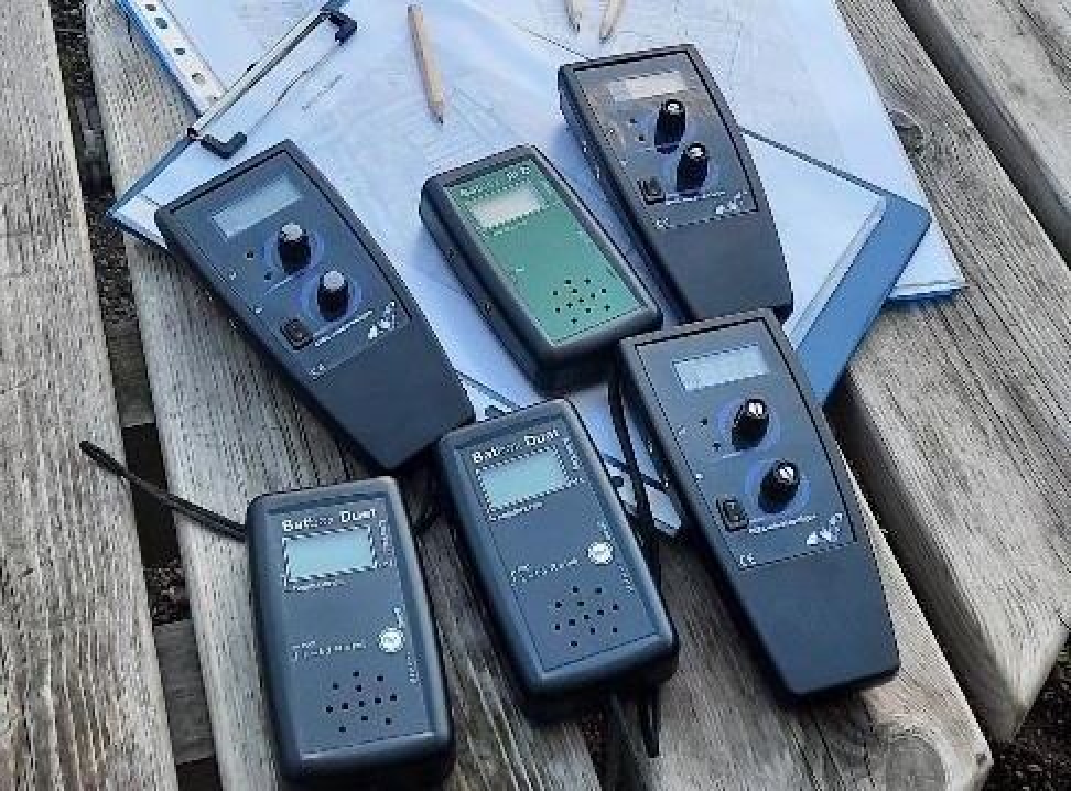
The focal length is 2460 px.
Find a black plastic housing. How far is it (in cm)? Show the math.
Position in the image: (783, 545)
Endpoints: (677, 329), (858, 686)
Apparent size = √((858 − 677)² + (686 − 329)²) = 400 px
Physical size ≈ 16.9 cm
Distance = focal length × physical size / apparent size = 2460 × 16.9 / 400 = 103.9 cm
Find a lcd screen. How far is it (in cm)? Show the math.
Position in the image: (721, 369)
Endpoints: (677, 375), (765, 360)
Apparent size = √((765 − 677)² + (375 − 360)²) = 89 px
Physical size ≈ 3.9 cm
Distance = focal length × physical size / apparent size = 2460 × 3.9 / 89 = 107.8 cm
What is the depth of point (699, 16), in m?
1.254
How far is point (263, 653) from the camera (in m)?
0.987
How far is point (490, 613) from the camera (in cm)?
100.2
